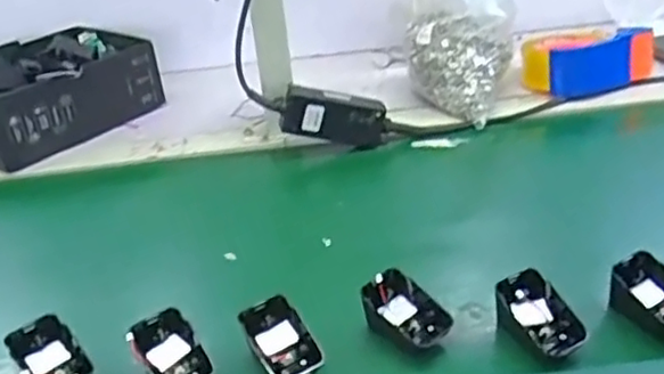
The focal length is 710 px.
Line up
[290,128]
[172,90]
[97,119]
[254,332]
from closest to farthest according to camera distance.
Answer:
[254,332], [290,128], [97,119], [172,90]

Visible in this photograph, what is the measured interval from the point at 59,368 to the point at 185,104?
0.502 meters

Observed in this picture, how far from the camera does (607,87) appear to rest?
886 mm

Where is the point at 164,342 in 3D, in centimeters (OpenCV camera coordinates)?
(-12.9, 11.9, 54.4)

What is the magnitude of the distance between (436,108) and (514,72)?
0.139 metres

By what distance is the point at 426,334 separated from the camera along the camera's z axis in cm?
54.7

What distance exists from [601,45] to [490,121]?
0.562 ft

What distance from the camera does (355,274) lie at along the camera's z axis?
0.645m

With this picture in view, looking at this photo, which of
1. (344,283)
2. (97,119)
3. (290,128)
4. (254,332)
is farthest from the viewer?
(97,119)

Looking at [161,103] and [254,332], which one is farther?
[161,103]

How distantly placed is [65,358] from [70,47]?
0.537 metres

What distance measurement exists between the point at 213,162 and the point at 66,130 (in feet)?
0.606

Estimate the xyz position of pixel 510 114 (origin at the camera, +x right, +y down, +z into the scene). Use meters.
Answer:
(0.215, -0.087, 0.858)

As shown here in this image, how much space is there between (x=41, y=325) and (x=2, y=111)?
1.161 ft

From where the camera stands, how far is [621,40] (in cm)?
88.2

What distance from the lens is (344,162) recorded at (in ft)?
2.794

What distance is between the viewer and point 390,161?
33.61 inches

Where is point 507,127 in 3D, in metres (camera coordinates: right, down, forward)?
(0.213, -0.073, 0.867)

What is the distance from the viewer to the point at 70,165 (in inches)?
34.52

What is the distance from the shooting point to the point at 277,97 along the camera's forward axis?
0.808m

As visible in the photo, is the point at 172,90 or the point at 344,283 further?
the point at 172,90

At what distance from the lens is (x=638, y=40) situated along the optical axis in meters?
0.898

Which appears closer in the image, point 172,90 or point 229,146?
point 229,146
